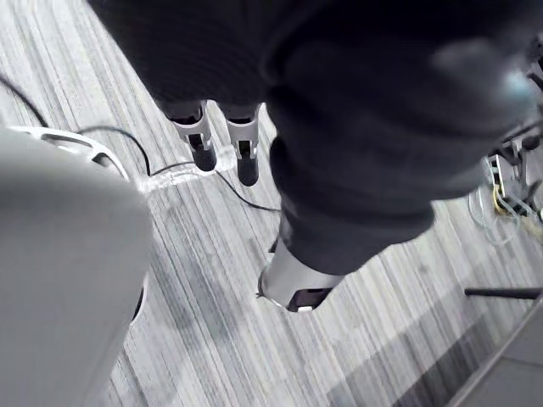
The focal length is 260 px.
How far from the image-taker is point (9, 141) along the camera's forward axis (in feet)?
0.471

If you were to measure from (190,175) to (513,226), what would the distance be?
1.312 m

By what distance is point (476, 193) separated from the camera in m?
1.028

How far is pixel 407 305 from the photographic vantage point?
80.6 centimetres

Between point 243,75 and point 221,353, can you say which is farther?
point 221,353

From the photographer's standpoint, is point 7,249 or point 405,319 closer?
point 7,249

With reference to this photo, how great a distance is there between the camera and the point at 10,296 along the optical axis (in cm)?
13.5

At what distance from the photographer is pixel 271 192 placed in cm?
68.9

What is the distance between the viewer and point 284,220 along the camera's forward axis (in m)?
0.114

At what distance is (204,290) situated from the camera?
58.5 cm

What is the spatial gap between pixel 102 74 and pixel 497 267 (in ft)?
4.686

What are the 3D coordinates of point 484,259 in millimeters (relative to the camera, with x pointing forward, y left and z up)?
(979, -786, -182)

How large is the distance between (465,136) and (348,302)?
0.740m

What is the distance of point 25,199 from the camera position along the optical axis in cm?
14.4

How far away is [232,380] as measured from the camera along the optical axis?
1.881 feet

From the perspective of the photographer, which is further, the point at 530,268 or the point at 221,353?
the point at 530,268

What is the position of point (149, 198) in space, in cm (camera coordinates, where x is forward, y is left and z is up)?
(57.8, 29.2, 2.9)

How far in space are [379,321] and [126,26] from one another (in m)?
0.855

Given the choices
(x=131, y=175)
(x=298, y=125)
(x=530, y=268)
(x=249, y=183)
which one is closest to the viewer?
(x=298, y=125)

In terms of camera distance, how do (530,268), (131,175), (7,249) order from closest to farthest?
(7,249) < (131,175) < (530,268)

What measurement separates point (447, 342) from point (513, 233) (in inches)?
23.66

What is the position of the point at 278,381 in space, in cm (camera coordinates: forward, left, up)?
(61.0, 0.0, -40.7)

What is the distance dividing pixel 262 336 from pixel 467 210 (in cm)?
90.9
